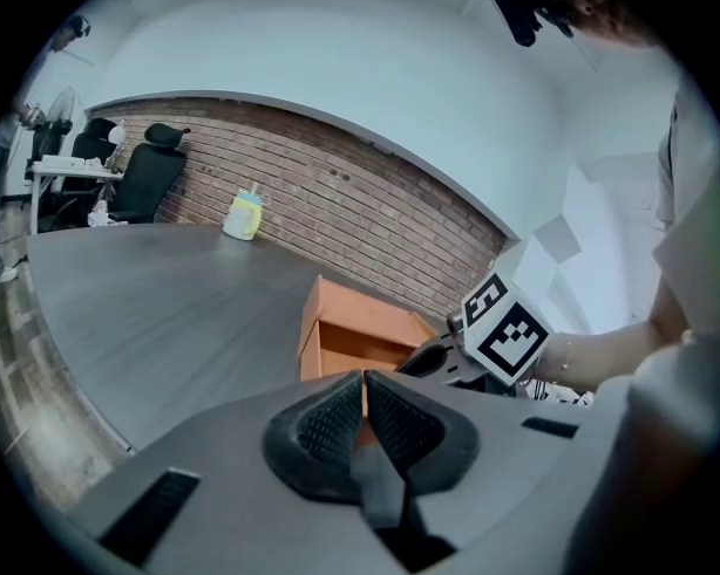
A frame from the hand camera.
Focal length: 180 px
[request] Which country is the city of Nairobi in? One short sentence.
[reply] Nairobi is in Kenya.
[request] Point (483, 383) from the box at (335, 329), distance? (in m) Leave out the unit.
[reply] 0.181
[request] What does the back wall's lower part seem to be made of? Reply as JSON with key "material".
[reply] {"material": "brick"}
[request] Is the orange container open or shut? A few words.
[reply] Open at the front
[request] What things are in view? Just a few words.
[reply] Table, orange box, yellow and white cup, office chairs, fan, grippers, people
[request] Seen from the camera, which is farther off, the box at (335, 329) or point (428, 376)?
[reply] box at (335, 329)
